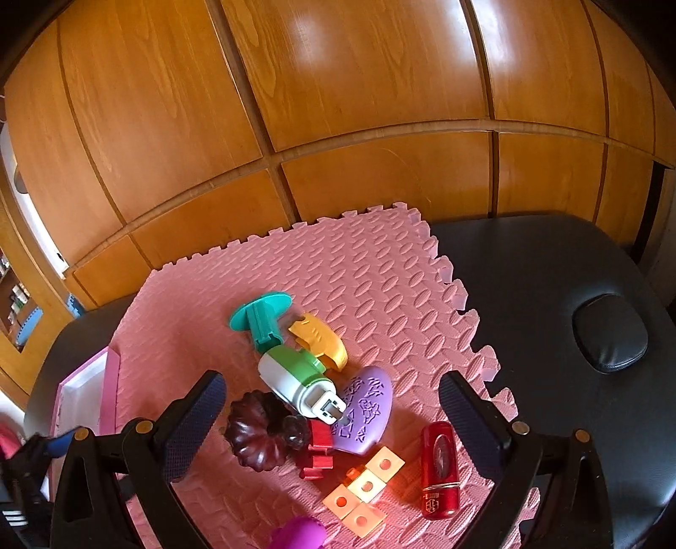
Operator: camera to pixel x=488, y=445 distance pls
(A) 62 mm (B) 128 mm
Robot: A
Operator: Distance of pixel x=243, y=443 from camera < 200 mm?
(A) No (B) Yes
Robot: B
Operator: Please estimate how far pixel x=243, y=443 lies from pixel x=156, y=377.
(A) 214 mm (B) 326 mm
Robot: A
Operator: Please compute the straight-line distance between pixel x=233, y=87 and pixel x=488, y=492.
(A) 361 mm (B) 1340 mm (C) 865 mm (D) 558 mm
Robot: D
